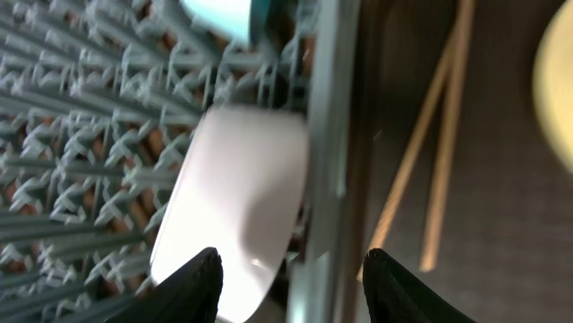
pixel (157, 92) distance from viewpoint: 253 millimetres
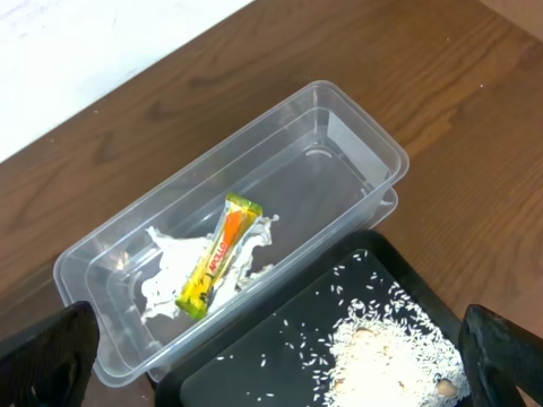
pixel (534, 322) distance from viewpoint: 356 millimetres
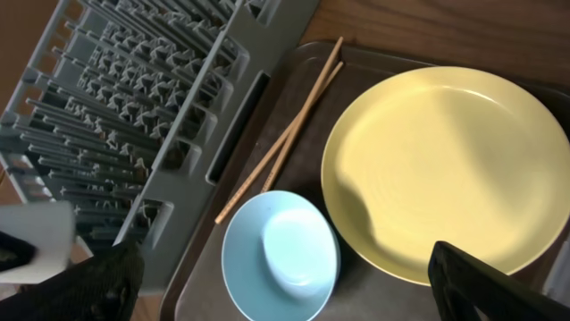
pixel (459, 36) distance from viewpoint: 274 millimetres
